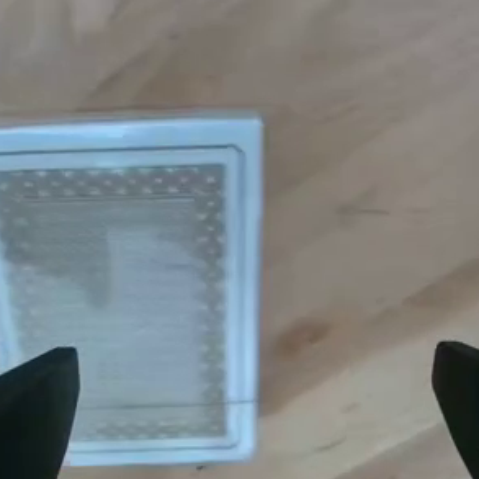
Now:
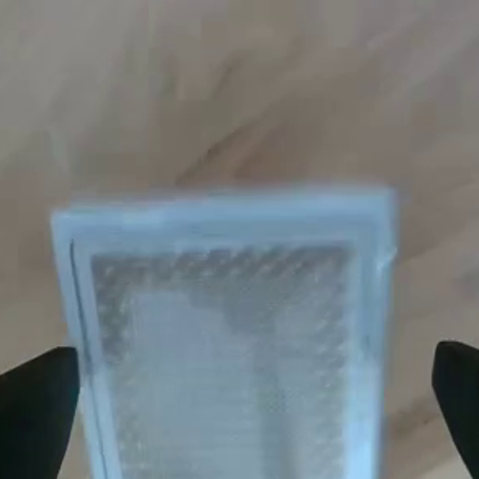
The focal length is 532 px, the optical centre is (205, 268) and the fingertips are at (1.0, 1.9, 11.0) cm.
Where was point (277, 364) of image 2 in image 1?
[162, 278]
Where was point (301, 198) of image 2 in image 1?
[180, 122]
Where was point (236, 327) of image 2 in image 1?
[124, 242]
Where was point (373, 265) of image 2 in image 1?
[245, 187]
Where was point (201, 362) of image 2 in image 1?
[94, 274]
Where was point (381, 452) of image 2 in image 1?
[259, 359]
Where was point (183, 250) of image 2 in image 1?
[73, 169]
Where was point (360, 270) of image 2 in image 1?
[234, 191]
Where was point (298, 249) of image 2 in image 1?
[177, 170]
